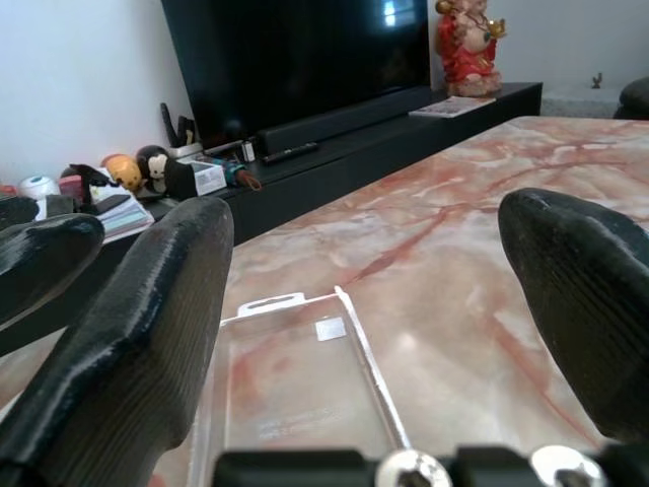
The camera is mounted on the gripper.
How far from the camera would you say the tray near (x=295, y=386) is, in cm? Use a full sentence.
The range from the camera to the tray near (x=295, y=386) is 23.8 cm.

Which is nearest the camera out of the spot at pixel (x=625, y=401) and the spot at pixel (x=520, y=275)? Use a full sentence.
Of the spot at pixel (x=625, y=401) and the spot at pixel (x=520, y=275), the shallower in depth is the spot at pixel (x=625, y=401).

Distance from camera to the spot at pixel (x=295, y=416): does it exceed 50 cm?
nope

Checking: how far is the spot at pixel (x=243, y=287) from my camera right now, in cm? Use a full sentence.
From where the picture was taken, the spot at pixel (x=243, y=287) is about 34.3 cm away.

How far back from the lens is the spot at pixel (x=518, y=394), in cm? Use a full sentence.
The estimated depth of the spot at pixel (x=518, y=394) from the camera is 20.8 cm.

